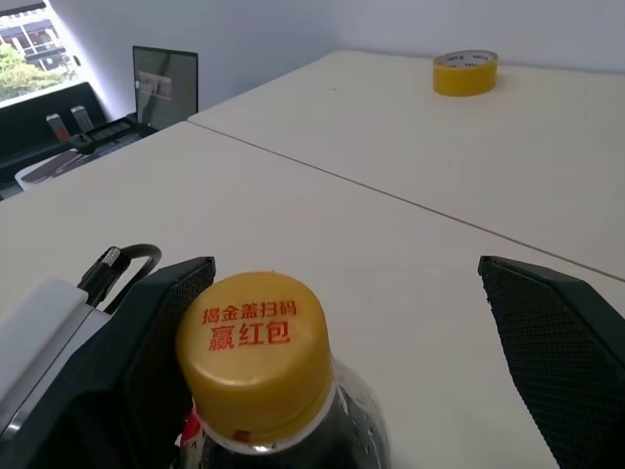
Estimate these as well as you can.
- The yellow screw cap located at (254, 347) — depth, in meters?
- 0.070 meters
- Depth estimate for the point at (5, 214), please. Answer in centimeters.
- 49.4 centimeters
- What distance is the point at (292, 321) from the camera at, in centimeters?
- 7.4 centimeters
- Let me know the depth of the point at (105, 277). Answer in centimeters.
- 15.2 centimeters
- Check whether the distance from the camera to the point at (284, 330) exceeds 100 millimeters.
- Nope
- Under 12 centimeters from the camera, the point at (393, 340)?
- Nope
